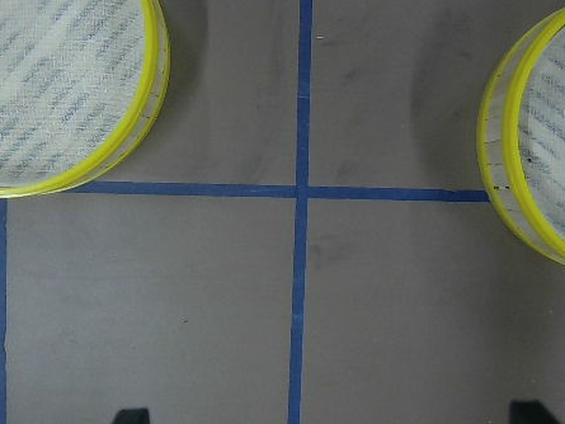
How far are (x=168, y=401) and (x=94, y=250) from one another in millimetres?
139

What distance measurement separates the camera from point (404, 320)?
485mm

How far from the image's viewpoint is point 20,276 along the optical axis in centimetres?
48.1

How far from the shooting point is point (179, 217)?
477 mm

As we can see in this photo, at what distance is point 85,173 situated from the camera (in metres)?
0.401

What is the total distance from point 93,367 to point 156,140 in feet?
0.638

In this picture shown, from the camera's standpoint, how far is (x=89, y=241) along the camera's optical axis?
479 mm

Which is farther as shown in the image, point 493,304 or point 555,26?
point 493,304

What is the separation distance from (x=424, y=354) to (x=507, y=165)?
0.562 feet

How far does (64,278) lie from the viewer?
1.578 ft

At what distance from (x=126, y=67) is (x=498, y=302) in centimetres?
35.1

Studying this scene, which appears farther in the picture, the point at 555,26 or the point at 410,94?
the point at 410,94

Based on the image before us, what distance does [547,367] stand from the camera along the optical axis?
0.490m

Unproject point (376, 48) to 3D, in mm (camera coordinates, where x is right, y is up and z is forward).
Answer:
(75, 131, 467)

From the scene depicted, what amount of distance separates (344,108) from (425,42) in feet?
0.275

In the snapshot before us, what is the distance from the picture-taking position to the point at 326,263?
48.1 centimetres

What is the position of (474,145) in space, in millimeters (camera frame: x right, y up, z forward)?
(156, 54, 476)

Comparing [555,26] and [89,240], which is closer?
[555,26]

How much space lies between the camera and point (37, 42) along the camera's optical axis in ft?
1.437

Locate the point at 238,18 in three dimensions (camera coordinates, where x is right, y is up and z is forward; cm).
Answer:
(-3.5, 15.4, 46.4)

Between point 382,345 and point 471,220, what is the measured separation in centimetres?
12.7
